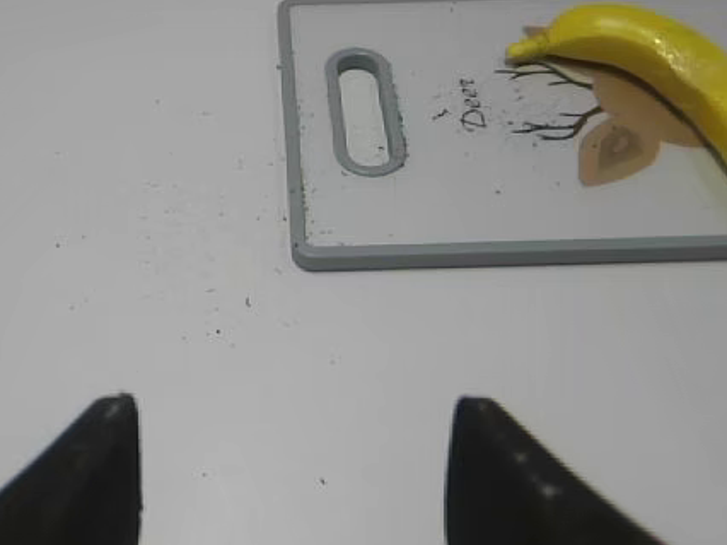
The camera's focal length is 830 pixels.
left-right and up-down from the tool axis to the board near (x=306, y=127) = right: 1.2 centimeters; down: 3.9 centimeters
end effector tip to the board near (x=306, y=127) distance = 38.1 centimeters
